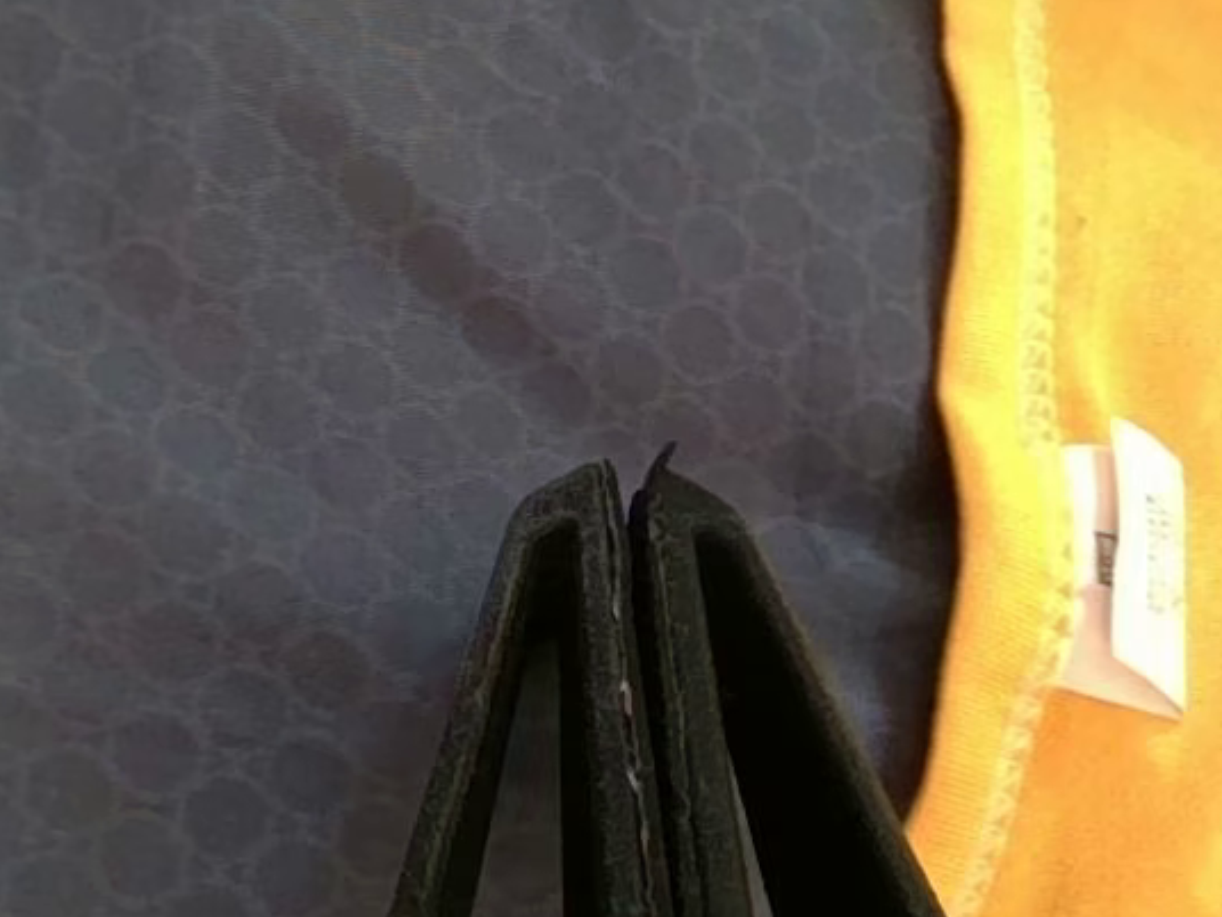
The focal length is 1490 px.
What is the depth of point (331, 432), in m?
0.135
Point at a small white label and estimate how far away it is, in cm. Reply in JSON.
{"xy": [1122, 669], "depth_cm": 13.6}
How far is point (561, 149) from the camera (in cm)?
14.4
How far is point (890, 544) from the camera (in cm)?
14.7
